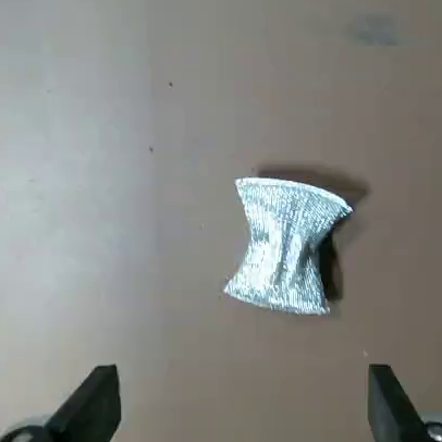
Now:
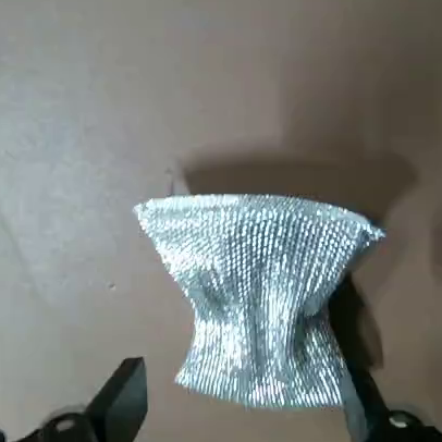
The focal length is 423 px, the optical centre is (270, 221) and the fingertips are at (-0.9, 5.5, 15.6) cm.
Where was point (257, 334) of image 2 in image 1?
[283, 254]
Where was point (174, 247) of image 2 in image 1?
[252, 202]
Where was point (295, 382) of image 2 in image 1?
[297, 290]
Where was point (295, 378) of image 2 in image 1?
[298, 287]
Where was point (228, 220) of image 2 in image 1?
[283, 190]
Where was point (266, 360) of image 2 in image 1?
[284, 271]
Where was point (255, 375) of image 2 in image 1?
[277, 280]
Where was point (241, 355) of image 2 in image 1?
[271, 268]
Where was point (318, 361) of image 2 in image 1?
[310, 277]
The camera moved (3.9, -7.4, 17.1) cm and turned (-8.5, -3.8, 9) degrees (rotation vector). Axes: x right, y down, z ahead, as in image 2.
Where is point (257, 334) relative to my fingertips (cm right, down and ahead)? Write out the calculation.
Match in image 1: (283, 254)
Lens distortion: small
Without the rotation = (283, 254) rotated by (8.5, 3.8, -9) degrees = (311, 187)
Shift in y = 187 - 334 = -147 px
Pixels from centre = 187 - 221 = -34 px
Depth = (focal length * move down - pixels from centre * move ahead) / shift = (423 * (-7.4) - (-34) * 17.1) / (-147) = (-3130.2 - (-581.4)) / (-147) = -2548.8 / (-147) = 17.3 cm
Right of the camera = (x - centre x) * depth / focal length = (257 - 270) * 17.3 / 423 = -0.5 cm
Down from the camera = (y - centre y) * depth / focal length = (334 - 221) * 17.3 / 423 = 4.6 cm
From the fingertips = (right, down, depth) - fingertips = (-0.5, 4.6, 17.3) - (-0.9, 5.5, 15.6) = (0.4, -0.9, 1.7) cm
Would closing now pinch that exact spot? no
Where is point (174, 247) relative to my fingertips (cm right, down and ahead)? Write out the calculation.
Match in image 1: (252, 202)
Lens distortion: small
Without the rotation = (252, 202) rotated by (8.5, 3.8, -9) degrees = (272, 139)
Shift in y = 139 - 247 = -108 px
Pixels from centre = 139 - 221 = -82 px
Depth = (focal length * move down - pixels from centre * move ahead) / shift = (423 * (-7.4) - (-82) * 17.1) / (-108) = (-3130.2 - (-1402.2)) / (-108) = -1728 / (-108) = 16.0 cm
Right of the camera = (x - centre x) * depth / focal length = (174 - 270) * 16.0 / 423 = -3.6 cm
Down from the camera = (y - centre y) * depth / focal length = (247 - 221) * 16.0 / 423 = 1.0 cm
From the fingertips = (right, down, depth) - fingertips = (-3.6, 1.0, 16.0) - (-0.9, 5.5, 15.6) = (-2.7, -4.5, 0.4) cm
Would closing now pinch that exact spot? no
